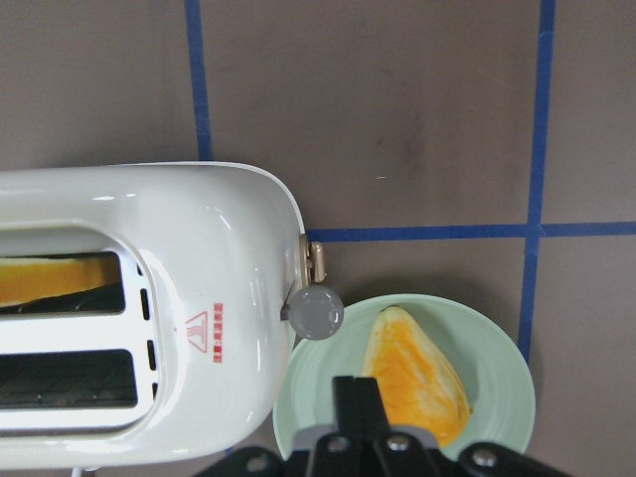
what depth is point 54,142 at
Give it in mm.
333 mm.

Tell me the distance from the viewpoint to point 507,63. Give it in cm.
31.3 cm.

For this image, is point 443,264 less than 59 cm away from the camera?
Yes.

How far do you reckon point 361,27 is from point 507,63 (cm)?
10.2 cm.

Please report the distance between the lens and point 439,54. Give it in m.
0.313 m.

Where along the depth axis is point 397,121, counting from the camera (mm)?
324 mm.

